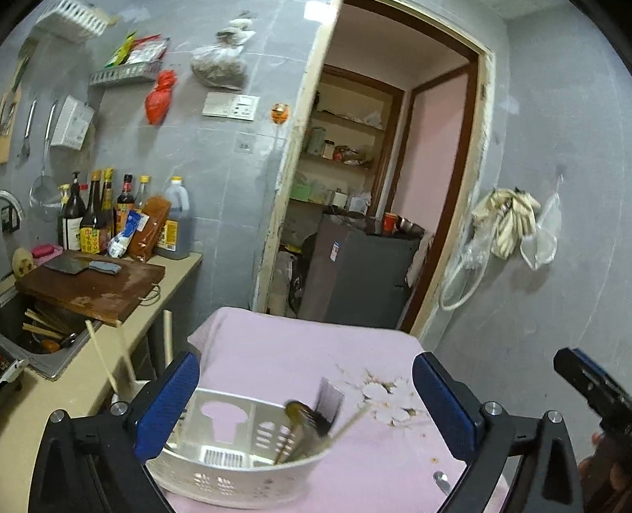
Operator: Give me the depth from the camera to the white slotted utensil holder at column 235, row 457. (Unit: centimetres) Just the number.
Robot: 21.2
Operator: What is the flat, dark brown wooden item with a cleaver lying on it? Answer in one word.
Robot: Board
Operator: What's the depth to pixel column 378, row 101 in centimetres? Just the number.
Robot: 196.6
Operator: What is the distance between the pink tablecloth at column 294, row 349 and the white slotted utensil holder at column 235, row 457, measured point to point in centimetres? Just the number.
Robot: 26.4
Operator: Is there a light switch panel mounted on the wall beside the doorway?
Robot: Yes, a white one.
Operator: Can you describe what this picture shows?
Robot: A gripper's two jaws reach into a grey-tiled kitchen with a cluttered counter, a table holding a white basket of utensils, and a doorway leading to another room with shelves.
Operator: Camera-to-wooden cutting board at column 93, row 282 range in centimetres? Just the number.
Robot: 41.1
